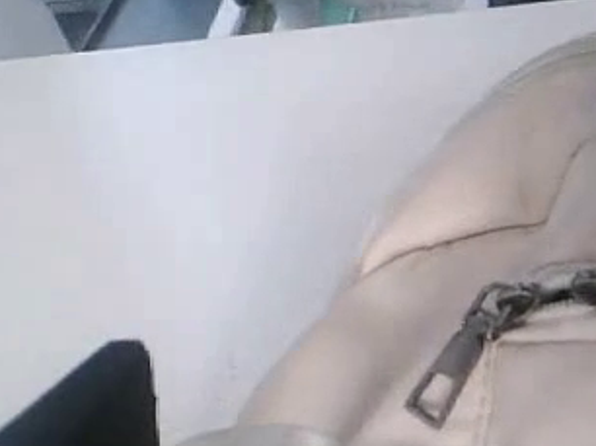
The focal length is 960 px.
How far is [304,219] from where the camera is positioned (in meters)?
0.477

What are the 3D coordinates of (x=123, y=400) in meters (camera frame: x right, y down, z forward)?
(-0.019, 0.019, 0.108)

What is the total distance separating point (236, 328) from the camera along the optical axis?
43.7 cm

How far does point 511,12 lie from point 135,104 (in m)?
0.237

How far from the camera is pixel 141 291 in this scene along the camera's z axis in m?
0.475

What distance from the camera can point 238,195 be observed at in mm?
506

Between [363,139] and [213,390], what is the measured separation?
0.164 meters

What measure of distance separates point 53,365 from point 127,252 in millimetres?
69

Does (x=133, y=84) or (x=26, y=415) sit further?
(x=133, y=84)

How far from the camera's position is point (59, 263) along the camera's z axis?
20.01 inches

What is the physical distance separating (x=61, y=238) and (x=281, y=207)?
0.398 feet

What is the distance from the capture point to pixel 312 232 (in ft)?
1.535

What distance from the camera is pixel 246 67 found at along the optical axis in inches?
23.45

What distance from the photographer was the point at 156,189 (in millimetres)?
529

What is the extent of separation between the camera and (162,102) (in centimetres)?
59.3

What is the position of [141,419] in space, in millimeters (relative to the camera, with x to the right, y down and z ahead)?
(-18, 22, 115)

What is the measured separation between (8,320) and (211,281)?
103 millimetres

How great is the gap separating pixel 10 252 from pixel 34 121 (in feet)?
0.402

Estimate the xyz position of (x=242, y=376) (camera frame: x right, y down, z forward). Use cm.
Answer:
(-2.3, 6.4, 41.5)
